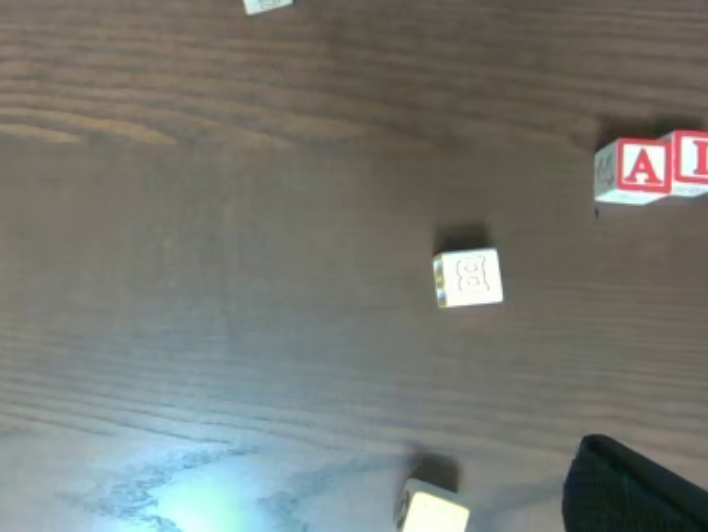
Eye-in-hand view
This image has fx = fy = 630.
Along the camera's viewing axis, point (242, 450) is 0.366 m out.
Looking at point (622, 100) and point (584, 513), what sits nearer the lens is point (584, 513).
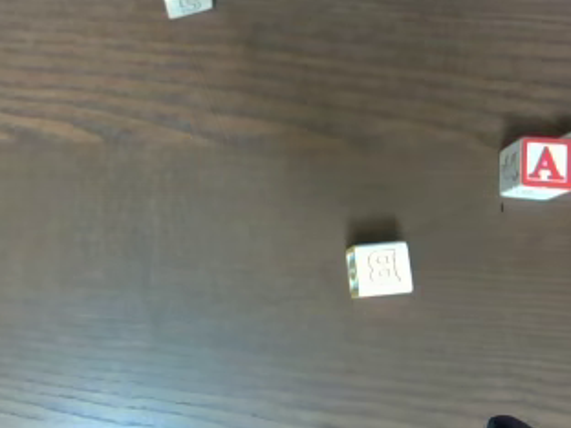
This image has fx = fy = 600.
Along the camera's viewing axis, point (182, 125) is 0.388 m out.
